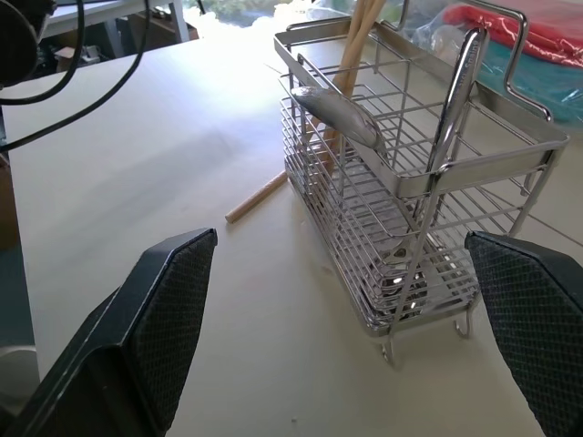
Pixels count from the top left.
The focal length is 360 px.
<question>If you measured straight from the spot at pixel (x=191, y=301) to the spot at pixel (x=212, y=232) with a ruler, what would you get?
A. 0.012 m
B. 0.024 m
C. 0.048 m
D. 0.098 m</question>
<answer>B.</answer>
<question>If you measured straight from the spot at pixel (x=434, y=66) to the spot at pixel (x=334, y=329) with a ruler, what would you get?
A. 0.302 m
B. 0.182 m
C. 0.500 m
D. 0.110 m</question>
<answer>B.</answer>
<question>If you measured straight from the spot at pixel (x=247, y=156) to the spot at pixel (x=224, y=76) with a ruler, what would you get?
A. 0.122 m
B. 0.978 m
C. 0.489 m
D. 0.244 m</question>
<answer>D.</answer>
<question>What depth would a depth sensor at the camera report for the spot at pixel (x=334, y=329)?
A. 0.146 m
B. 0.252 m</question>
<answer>B.</answer>
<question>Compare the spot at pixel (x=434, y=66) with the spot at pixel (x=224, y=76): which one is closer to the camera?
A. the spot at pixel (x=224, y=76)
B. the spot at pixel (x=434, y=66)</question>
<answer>B.</answer>
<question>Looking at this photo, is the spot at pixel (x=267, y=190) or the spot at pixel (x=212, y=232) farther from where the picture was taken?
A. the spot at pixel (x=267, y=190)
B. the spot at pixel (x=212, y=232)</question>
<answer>A.</answer>
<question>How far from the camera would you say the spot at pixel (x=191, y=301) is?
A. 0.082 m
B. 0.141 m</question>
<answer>A.</answer>
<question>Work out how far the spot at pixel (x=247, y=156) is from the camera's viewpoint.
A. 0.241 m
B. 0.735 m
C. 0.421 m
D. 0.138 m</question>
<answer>C.</answer>
